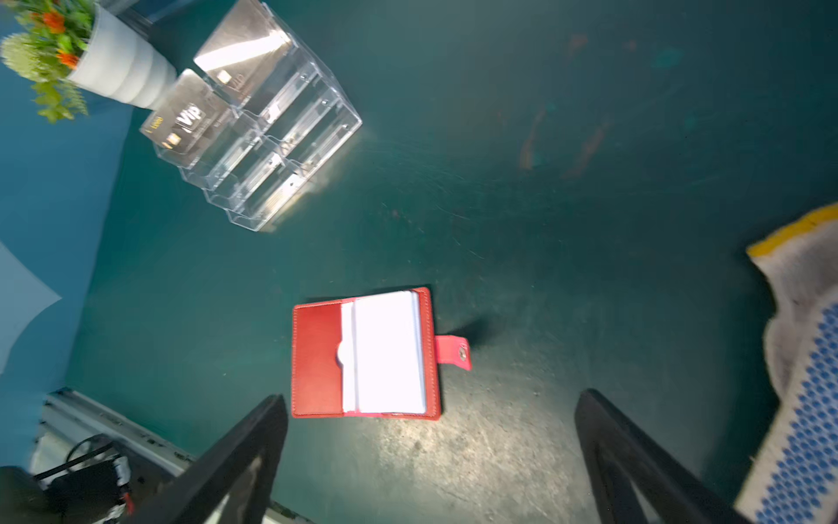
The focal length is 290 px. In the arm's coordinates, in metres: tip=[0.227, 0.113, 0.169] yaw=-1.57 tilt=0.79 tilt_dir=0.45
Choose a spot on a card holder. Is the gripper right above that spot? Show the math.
Card holder: at (317, 362)
Where the gripper would land: (498, 364)
Error right in the picture ≈ -0.184 m
Error up in the picture ≈ -0.008 m
Picture right, in the arm's axes = (cos(yaw), sin(yaw)) = (cos(-1.57), sin(-1.57)) = (0.001, -1.000)
Picture up, in the arm's axes = (-sin(yaw), cos(yaw)) = (1.000, 0.001)
Move = error right × picture right + error up × picture up = -0.184 × (0.001, -1.000) + (-0.008) × (1.000, 0.001) = (-0.008, 0.184) m
Target = tip + move = (0.227, 0.113) + (-0.008, 0.184) = (0.219, 0.297) m
Length of the move = √((-0.008)² + 0.184²) = 0.184 m
Lined up (within 0.02 m)? 0.184 ≥ 0.02, so no
